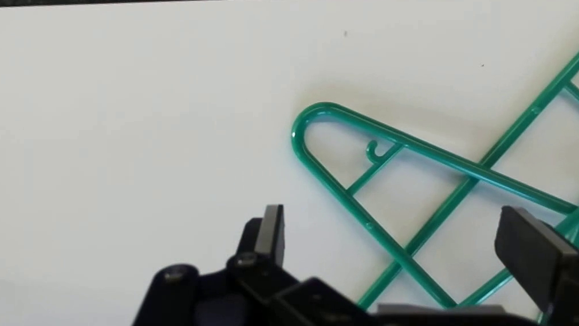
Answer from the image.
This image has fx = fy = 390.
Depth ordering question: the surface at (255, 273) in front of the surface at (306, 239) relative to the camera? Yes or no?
yes
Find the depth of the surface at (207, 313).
~10.4 centimetres
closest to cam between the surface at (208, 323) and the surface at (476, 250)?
the surface at (208, 323)
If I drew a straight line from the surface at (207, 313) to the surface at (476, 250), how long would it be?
~22.9 centimetres
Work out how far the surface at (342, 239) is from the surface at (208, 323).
~18.4 centimetres
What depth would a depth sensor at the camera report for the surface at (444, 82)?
~26.0 centimetres
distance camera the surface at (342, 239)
~27.9 centimetres
